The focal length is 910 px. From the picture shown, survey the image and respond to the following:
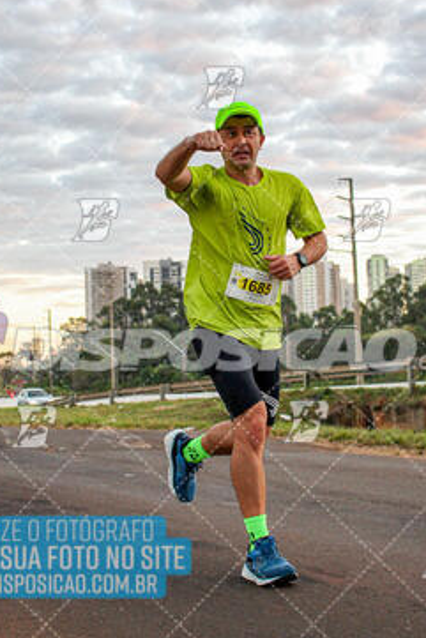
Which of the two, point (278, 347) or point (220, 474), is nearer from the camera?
point (278, 347)

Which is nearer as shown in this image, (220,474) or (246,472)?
(246,472)

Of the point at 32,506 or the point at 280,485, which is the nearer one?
the point at 32,506

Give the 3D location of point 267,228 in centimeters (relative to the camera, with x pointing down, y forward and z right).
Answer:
(-44, 439, 27)

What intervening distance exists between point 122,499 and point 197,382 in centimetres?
2176

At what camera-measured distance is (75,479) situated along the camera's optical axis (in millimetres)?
8217

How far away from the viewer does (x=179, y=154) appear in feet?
13.0

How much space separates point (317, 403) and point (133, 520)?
18.5m

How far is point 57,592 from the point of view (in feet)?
13.8

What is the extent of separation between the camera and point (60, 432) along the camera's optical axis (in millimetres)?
16973

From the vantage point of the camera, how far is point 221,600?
13.0 feet

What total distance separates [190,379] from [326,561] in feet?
96.5

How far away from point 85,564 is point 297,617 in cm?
137

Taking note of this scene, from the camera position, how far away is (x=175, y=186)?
13.6 ft

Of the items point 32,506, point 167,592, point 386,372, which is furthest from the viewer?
point 386,372

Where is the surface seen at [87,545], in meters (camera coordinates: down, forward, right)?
(1.24, 5.07, -0.69)

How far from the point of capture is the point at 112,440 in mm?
14220

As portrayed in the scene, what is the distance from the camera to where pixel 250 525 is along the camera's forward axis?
14.2ft

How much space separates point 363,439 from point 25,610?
10191mm

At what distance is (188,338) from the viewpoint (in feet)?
15.4

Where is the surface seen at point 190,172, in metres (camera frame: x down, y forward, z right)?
(-0.68, 4.18, -0.11)

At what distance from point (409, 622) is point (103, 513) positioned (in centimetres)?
291

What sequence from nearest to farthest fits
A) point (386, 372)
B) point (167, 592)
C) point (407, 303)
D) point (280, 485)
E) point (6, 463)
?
point (167, 592) < point (280, 485) < point (6, 463) < point (386, 372) < point (407, 303)
